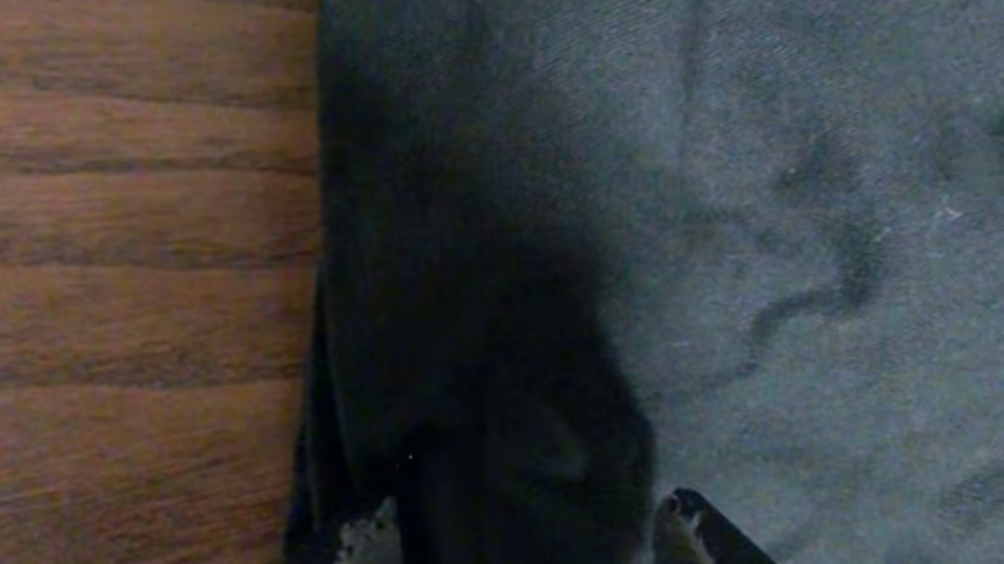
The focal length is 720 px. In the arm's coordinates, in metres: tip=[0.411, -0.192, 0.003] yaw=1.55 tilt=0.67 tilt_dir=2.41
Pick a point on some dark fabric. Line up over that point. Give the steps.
Dark fabric: at (778, 157)
Spot straight below the gripper: (510, 520)
Offset right in the image ≈ 0.053 m
Offset up in the image ≈ 0.056 m
Image right, in the arm's axes = (cos(yaw), sin(yaw)) = (cos(1.55), sin(1.55)) = (0.021, 1.000)
Image up, in the arm's axes = (-sin(yaw), cos(yaw)) = (-1.000, 0.021)
Move = offset right · image right + offset up · image up = 0.053 · (0.021, 1.000) + 0.056 · (-1.000, 0.021) = (-0.055, 0.054) m
New position = tip + move = (0.411, -0.192) + (-0.055, 0.054) = (0.356, -0.138) m
Length of the move = √((-0.055)² + 0.054²) = 0.077 m
Lined up before the move (within 0.02 m)? 0.077 ≥ 0.02, so no
